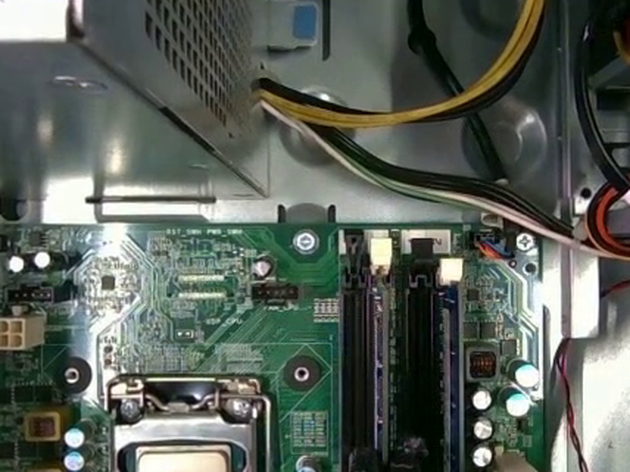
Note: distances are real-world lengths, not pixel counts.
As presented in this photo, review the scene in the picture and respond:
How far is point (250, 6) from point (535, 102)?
0.342 feet

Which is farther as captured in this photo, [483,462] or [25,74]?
[483,462]

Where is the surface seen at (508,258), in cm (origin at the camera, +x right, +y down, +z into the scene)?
(6.4, 0.7, 19.0)

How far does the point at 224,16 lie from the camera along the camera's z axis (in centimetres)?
12.6

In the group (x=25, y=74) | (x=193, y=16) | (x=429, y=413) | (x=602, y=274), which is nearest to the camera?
(x=25, y=74)

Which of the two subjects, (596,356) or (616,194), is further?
(596,356)

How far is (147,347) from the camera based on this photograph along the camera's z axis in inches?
7.63

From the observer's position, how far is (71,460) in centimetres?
18.5

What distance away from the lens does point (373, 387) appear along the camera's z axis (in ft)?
0.61

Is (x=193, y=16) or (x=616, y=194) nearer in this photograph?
(x=193, y=16)

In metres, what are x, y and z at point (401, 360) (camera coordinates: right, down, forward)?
(0.028, 0.040, 0.184)

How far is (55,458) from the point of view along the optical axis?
0.627ft

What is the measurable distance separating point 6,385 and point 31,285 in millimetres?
34

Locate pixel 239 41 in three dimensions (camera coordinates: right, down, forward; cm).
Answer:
(-1.9, -4.8, 14.6)

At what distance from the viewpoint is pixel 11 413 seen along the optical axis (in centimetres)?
19.4

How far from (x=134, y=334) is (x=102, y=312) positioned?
0.042 ft

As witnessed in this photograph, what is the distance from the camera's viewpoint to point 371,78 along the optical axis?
20.6 centimetres

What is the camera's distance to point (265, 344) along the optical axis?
0.19m

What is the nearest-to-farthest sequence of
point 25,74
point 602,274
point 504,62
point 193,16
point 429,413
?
point 25,74, point 193,16, point 504,62, point 429,413, point 602,274

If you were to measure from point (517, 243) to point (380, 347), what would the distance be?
0.187 feet

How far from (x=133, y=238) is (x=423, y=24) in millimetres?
124

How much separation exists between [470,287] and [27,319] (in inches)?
5.57

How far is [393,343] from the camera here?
186mm
